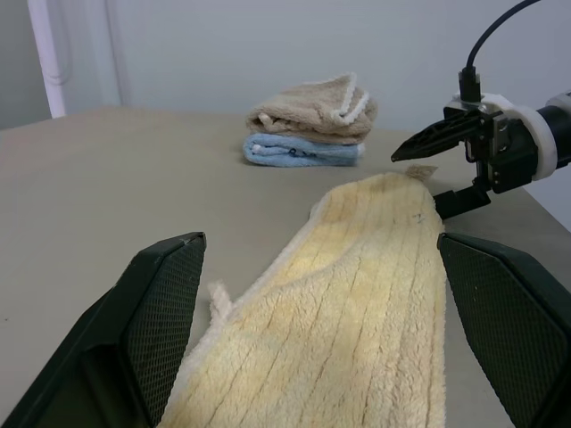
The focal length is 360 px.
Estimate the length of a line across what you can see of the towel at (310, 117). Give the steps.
Real size ~ 16.8 cm
Edges: (253, 131), (375, 103)
Apparent size = sqrt((375 - 253)**2 + (131 - 103)**2) = 125 px
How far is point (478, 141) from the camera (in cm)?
28.7
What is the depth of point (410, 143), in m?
0.292
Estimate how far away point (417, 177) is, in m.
0.404
